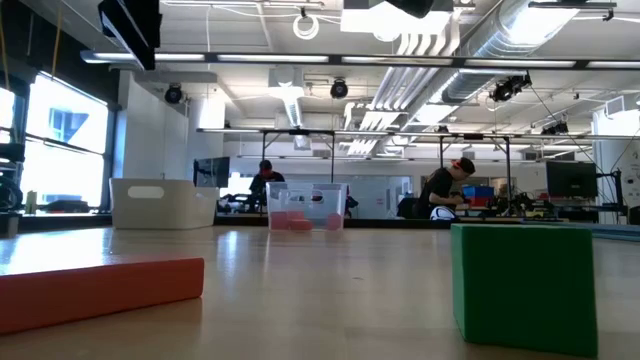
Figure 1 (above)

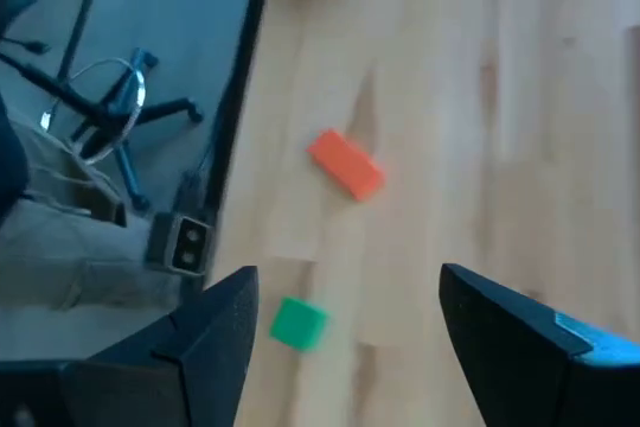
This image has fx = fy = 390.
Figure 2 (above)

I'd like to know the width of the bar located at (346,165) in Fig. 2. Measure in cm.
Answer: 3.5 centimetres
